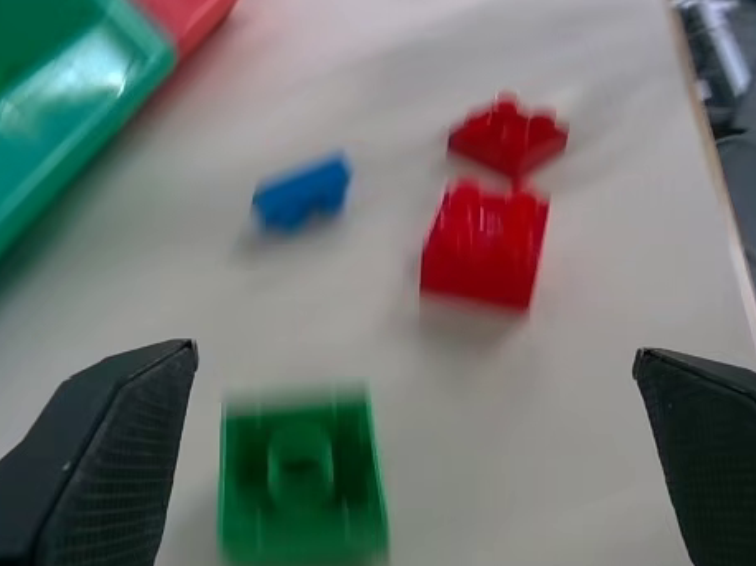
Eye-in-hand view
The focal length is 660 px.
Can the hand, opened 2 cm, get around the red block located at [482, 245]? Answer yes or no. No
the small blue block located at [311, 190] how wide Roughly 1.6 cm
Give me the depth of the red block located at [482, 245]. Roughly 18.1 cm
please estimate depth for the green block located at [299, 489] Roughly 13.1 cm
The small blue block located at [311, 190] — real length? Roughly 3.2 cm
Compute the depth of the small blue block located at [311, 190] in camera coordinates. Roughly 21.0 cm
